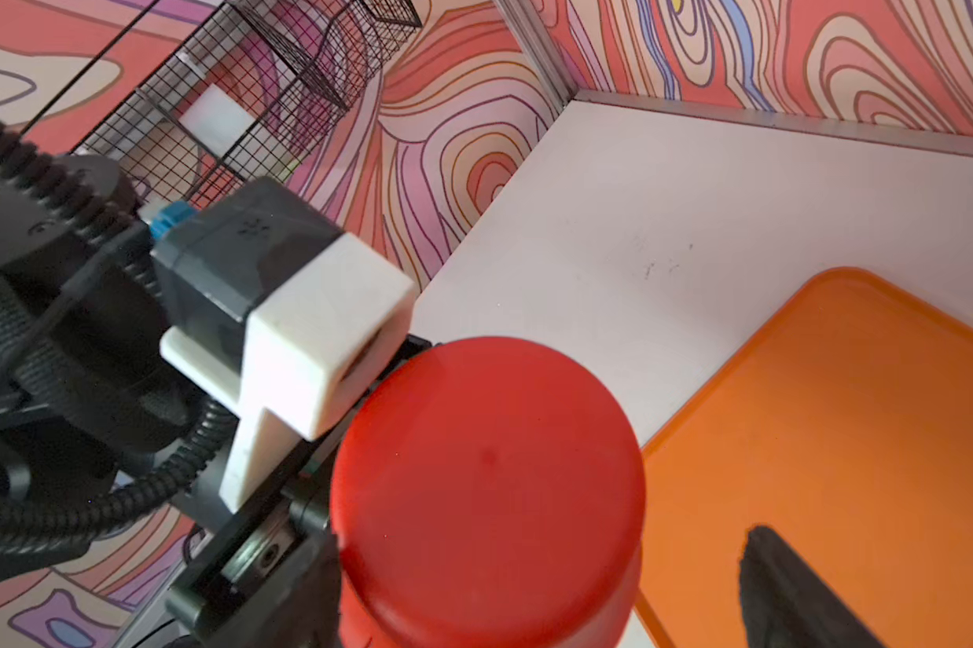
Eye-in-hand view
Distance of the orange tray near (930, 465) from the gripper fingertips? 38.2 cm.
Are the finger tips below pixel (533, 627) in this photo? No.
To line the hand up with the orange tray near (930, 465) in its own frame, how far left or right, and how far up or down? 26.1 cm to the right, 19.2 cm down.
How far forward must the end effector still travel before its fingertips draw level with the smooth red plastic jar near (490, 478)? 0.9 cm.
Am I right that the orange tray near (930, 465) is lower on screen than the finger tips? No.
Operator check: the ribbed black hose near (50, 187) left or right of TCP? Left.
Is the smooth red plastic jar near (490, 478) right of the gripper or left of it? Left.
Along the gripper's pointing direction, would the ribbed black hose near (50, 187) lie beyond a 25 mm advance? Yes.
